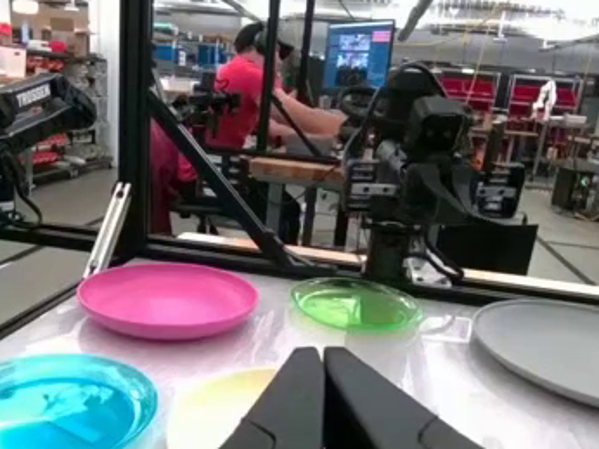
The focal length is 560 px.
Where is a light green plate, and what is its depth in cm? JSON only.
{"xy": [348, 304], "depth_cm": 68.7}
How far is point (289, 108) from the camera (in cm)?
221.4
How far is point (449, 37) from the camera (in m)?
4.843
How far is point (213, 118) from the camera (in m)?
2.285
